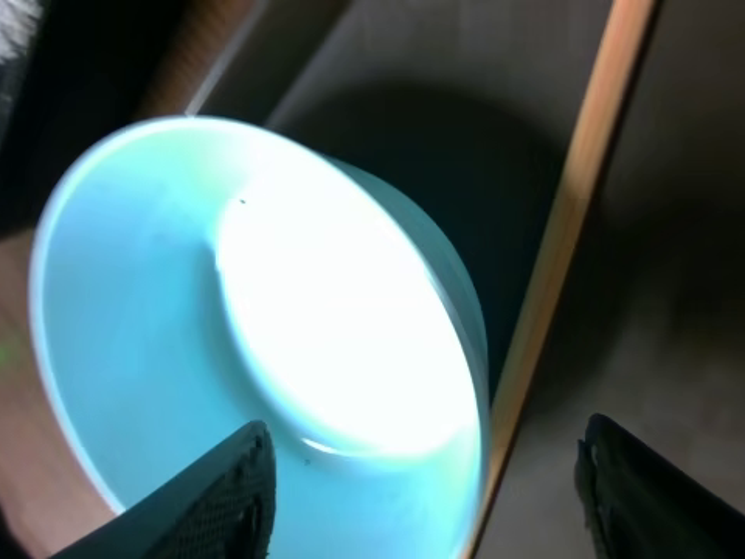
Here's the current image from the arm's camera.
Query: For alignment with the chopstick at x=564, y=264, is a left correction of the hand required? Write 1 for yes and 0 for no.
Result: 0
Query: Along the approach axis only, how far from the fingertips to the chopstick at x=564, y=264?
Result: Roughly 40 mm.
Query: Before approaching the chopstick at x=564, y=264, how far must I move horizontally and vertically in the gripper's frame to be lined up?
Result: 35 mm right, then 23 mm up.
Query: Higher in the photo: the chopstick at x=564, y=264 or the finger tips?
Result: The chopstick at x=564, y=264.
